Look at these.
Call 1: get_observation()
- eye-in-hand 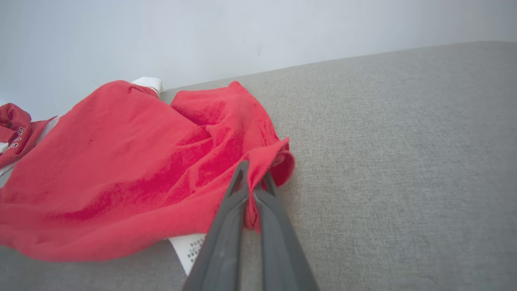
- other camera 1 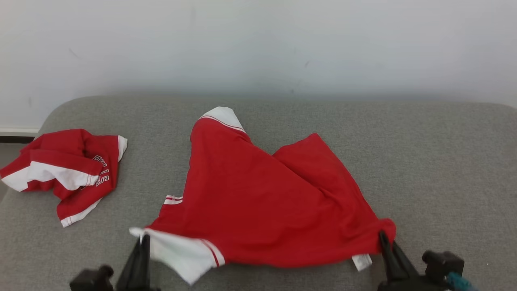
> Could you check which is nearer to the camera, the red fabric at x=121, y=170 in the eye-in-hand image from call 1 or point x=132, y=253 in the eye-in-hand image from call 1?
point x=132, y=253 in the eye-in-hand image from call 1
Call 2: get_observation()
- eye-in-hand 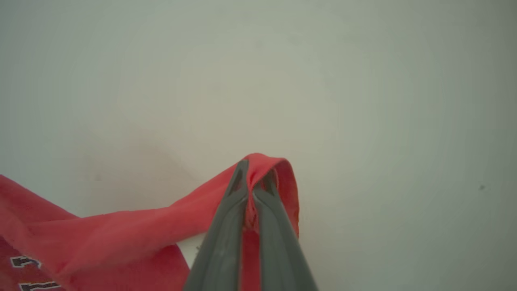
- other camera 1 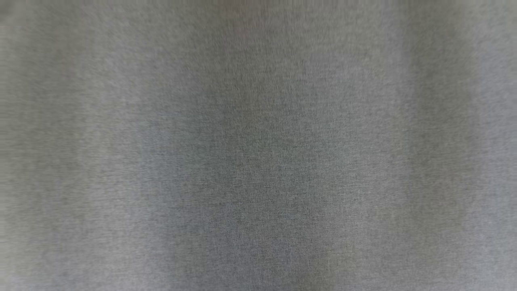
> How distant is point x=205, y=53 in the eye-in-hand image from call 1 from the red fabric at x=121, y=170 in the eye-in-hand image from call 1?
around 437mm
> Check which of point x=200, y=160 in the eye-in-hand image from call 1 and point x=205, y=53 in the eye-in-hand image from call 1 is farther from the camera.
point x=205, y=53 in the eye-in-hand image from call 1
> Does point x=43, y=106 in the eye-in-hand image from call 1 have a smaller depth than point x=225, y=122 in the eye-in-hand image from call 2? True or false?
false
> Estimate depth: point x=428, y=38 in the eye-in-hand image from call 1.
around 427mm
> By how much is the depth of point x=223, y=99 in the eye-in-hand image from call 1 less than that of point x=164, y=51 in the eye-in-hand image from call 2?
98mm
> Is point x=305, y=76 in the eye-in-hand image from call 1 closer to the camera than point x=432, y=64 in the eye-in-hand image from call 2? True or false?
false
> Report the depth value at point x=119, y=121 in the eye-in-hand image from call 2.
around 330mm
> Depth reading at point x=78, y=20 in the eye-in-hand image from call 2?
around 335mm
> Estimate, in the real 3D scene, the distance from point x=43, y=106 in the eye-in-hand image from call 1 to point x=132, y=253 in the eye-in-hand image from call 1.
around 1044mm
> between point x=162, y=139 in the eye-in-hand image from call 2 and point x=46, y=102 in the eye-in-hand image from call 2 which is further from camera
point x=46, y=102 in the eye-in-hand image from call 2
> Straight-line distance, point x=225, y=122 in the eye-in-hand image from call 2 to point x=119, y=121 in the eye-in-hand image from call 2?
around 192mm
